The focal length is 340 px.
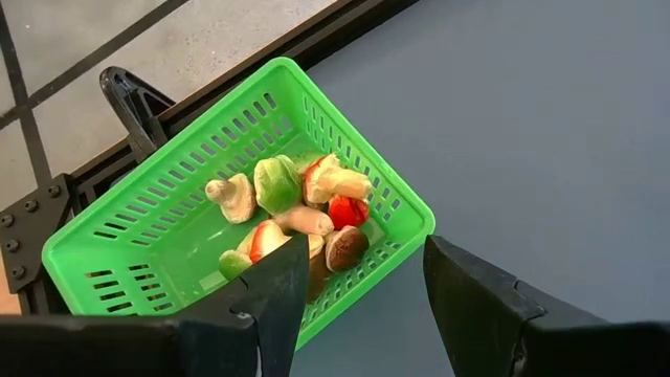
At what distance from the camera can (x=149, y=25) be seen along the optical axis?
141.4 centimetres

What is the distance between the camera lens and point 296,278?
0.084 meters

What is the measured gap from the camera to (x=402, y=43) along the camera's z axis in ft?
0.736

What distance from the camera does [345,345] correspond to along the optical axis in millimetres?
193

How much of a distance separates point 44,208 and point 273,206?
0.579ft

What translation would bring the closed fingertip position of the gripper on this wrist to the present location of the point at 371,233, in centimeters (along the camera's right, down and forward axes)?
(0.9, 0.5, 8.8)

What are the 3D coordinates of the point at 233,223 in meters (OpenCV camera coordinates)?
(-0.064, 0.020, 0.208)

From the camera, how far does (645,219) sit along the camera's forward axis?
17.3 centimetres

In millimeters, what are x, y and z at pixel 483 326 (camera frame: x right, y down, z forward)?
(30, 28, 70)

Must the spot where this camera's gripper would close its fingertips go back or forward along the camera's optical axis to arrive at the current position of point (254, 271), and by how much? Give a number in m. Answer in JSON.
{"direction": "back", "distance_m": 0.033}

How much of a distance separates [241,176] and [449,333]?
149 millimetres

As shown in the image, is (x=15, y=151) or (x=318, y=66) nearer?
(x=318, y=66)

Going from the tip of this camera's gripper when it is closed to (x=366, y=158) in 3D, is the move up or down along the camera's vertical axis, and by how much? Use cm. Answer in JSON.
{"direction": "up", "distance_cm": 3.4}

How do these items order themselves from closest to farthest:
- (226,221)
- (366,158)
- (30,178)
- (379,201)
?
(366,158), (379,201), (226,221), (30,178)

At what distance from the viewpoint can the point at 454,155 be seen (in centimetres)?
20.1

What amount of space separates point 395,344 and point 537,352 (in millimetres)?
145

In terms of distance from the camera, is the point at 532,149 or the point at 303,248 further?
the point at 532,149

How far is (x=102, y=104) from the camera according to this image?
1.368 m

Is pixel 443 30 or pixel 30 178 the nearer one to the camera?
pixel 443 30

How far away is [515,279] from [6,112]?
2.091m

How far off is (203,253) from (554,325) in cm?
19.5

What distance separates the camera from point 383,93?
220 mm

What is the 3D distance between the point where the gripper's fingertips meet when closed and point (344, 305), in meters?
0.040

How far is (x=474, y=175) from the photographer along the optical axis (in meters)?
0.197

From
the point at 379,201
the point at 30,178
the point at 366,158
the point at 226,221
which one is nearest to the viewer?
the point at 366,158

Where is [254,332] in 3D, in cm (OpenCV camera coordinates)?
(-1.4, 2.4, 5.7)

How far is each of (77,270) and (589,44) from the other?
11.99 inches
